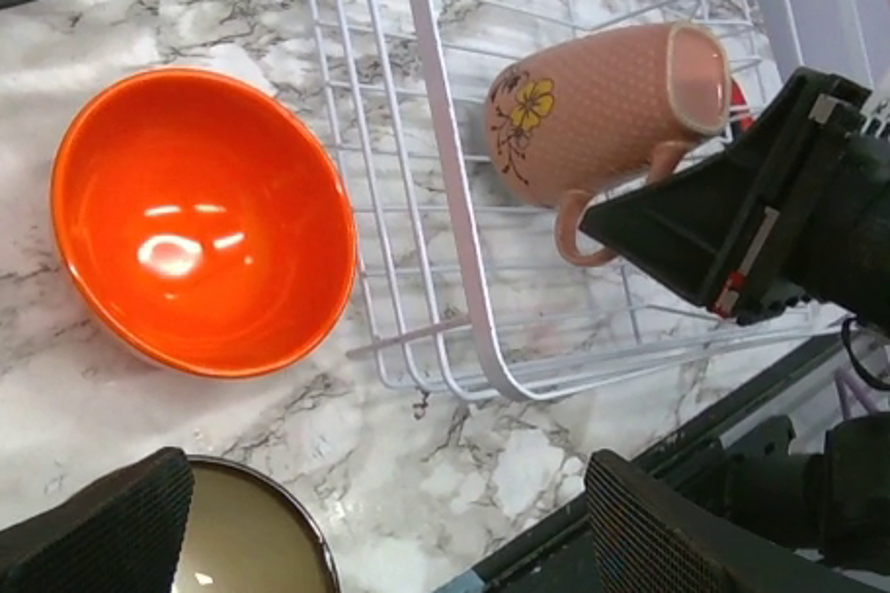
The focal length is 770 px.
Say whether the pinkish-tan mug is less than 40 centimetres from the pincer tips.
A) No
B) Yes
B

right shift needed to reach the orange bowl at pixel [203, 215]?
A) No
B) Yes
A

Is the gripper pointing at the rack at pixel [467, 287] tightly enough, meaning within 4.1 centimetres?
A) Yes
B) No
B

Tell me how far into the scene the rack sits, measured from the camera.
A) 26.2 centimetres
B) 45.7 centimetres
A

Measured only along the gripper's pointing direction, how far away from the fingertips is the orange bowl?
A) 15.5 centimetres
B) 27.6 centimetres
A

